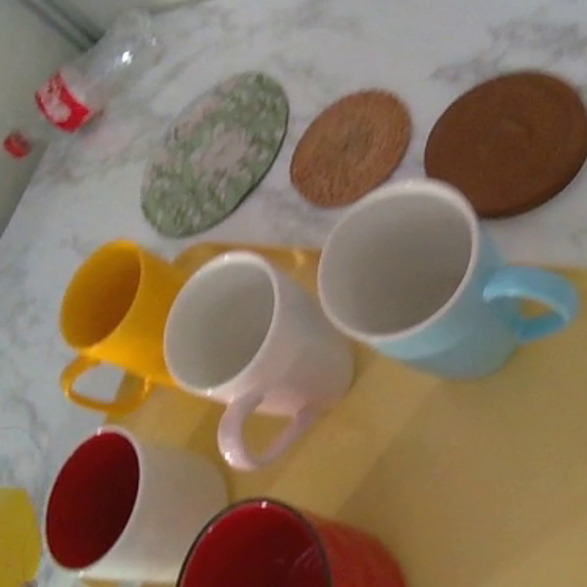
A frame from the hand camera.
**Question:** If the goal is to get the yellow cup farther from the photo's vertical midline, should I tap its left or right side?
**Answer:** right

**Question:** After a horizontal flip of the picture, which one should I tell a viewer is the leftmost, the yellow cup or the white mug at <271, 373>?
**Answer:** the white mug

